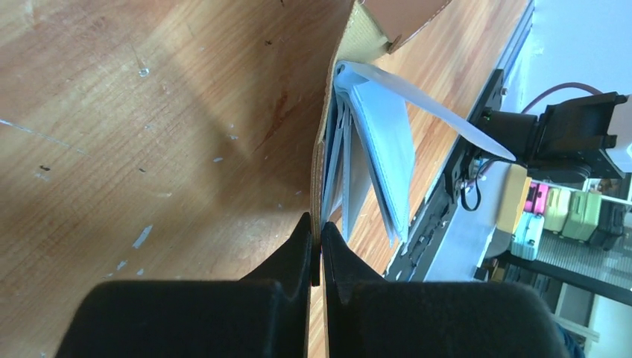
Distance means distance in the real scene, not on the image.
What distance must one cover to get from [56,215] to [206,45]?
69mm

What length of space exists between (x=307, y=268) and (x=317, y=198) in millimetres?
32

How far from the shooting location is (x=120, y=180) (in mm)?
100

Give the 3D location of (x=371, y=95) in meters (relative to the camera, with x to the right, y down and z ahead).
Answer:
(0.016, -0.028, 0.106)

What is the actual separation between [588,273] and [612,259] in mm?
287

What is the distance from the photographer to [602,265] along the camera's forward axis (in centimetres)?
353.1

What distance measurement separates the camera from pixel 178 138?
111 mm

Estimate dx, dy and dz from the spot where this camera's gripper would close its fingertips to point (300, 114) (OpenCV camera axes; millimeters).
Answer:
(-9, -51, 7)

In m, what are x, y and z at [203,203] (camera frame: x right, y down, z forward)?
(-0.046, 0.008, 0.126)

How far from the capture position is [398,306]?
3.2 cm

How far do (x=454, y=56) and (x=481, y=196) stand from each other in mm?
323

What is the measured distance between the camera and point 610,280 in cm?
345.5

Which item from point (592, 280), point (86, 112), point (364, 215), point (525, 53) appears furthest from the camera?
point (592, 280)

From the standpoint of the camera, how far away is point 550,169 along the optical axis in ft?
1.129

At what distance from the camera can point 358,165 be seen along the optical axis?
12.3cm

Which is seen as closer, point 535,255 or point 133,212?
point 133,212

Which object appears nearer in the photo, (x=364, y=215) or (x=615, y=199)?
(x=364, y=215)

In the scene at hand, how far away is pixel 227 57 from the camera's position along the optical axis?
118 mm

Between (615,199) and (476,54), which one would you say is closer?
(476,54)

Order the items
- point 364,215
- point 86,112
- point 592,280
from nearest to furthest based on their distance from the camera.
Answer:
point 86,112, point 364,215, point 592,280

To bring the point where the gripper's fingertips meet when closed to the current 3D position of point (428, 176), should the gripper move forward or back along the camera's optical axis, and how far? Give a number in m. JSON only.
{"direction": "forward", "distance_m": 0.179}

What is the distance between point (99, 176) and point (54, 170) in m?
0.011

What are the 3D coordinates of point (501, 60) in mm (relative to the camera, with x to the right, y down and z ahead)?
(255, -173, 451)

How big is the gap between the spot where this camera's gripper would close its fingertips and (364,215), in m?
0.095

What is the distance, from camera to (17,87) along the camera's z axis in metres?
0.076

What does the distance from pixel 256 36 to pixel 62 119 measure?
7.2 cm

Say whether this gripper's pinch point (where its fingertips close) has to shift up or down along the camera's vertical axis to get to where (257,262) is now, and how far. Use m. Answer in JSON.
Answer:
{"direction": "down", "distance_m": 0.021}
